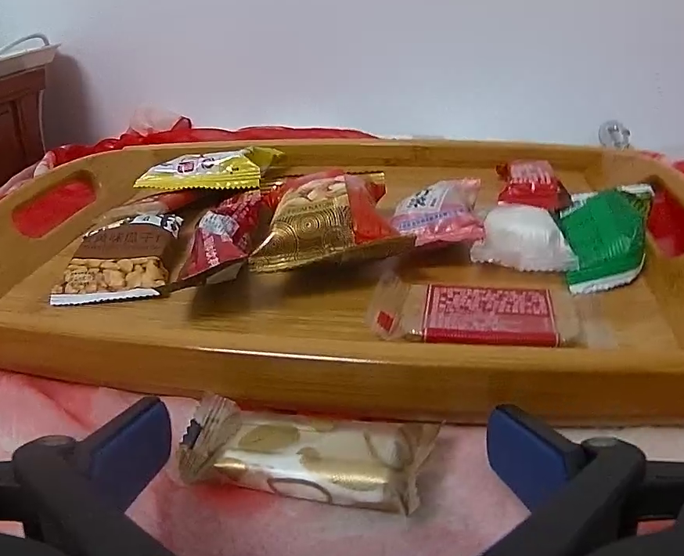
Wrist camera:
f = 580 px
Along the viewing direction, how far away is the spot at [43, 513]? Roughly 70 mm.
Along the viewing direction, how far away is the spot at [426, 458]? Roughly 162 mm.
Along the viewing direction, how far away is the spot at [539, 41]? Roughly 544 mm.
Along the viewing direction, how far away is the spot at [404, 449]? Roughly 154 mm.
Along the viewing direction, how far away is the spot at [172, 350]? Roughly 178 mm.
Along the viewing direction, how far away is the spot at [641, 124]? Roughly 558 mm.
